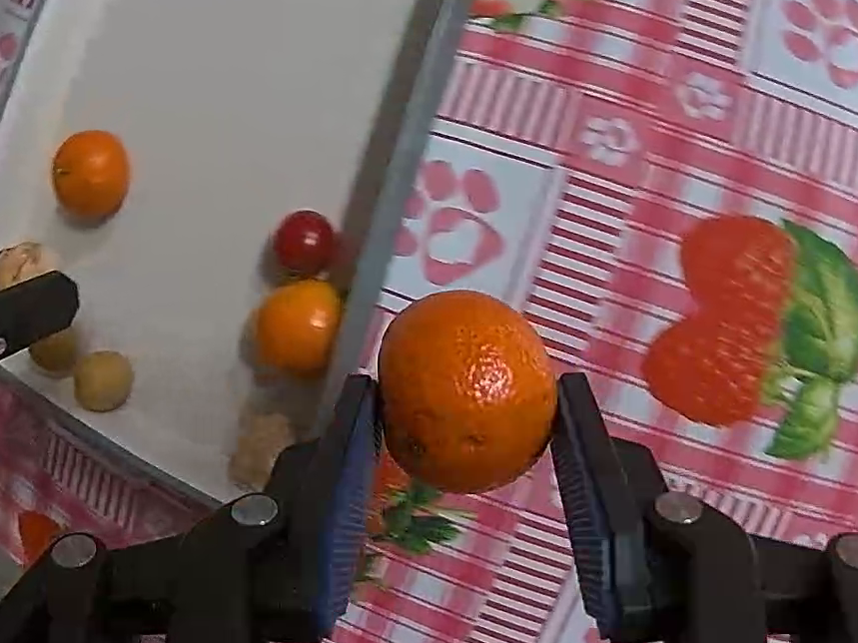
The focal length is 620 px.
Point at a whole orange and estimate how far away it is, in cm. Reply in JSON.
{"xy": [468, 389], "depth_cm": 9.8}
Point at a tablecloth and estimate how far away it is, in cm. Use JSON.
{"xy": [828, 178], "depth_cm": 20.0}
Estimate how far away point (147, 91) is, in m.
0.25
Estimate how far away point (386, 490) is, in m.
0.21
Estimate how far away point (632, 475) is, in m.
0.08
